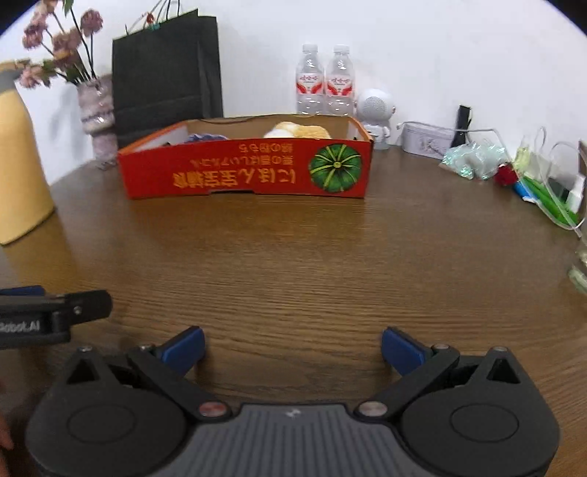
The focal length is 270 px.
Of the surface at <92, 201> and the black paper bag @ <167, 70>, the one nearer the lens is the surface at <92, 201>.
The nearer to the camera, of the surface at <221, 379> and the surface at <299, 230>, is the surface at <221, 379>.
The distance from the camera to the surface at <312, 110> comes out to 19.9 inches.
Out of the surface at <198, 331> and the surface at <233, 314>, closest to the camera is the surface at <198, 331>.
The distance from the camera to the surface at <177, 236> is 9.6 inches.
Taking depth into account, the surface at <177, 236> and the black paper bag @ <167, 70> are 16.8 inches apart.
The surface at <233, 314> and the surface at <299, 230> sit about 4.3 inches from each other.
